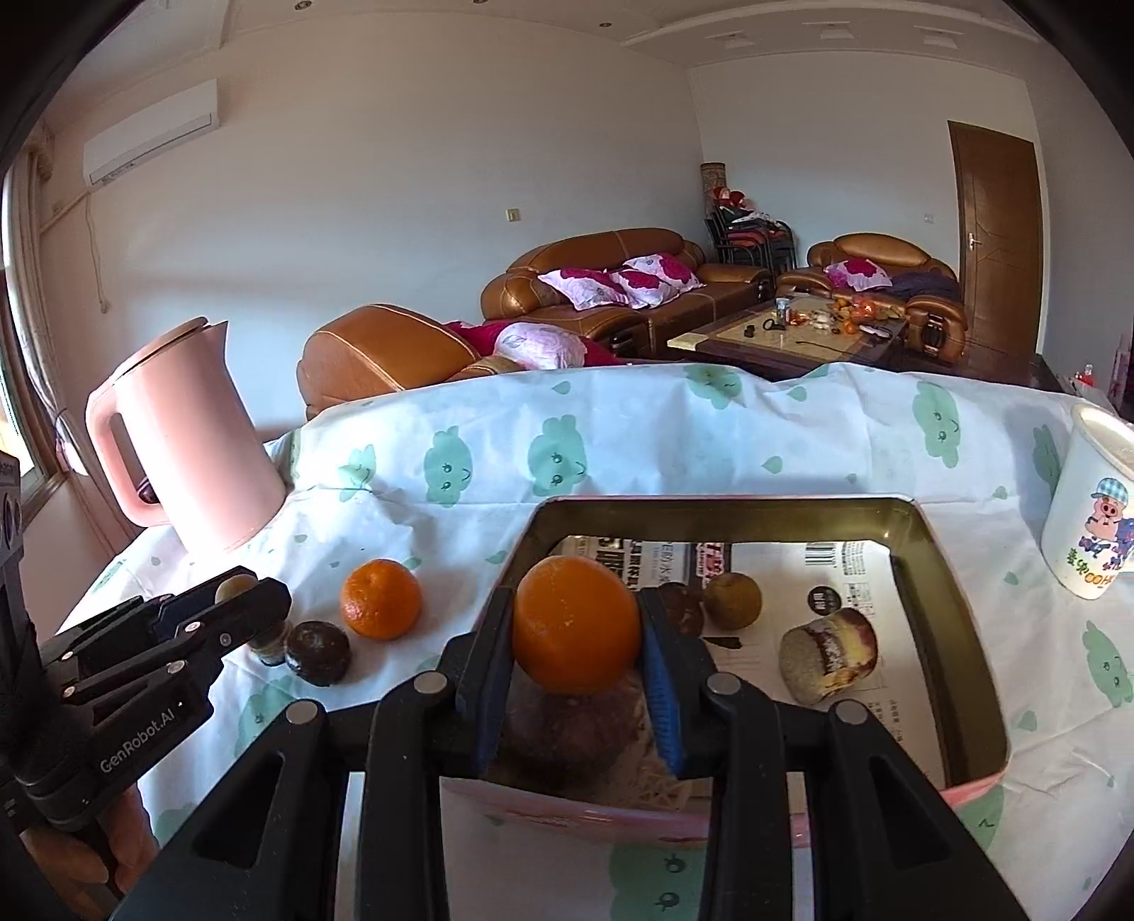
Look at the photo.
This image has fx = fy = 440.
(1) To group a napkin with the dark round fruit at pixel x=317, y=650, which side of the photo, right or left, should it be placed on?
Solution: left
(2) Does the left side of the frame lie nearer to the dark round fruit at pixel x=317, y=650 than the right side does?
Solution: yes
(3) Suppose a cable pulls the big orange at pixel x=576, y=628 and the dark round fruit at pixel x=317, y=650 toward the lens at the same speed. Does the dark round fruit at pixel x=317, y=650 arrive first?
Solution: no
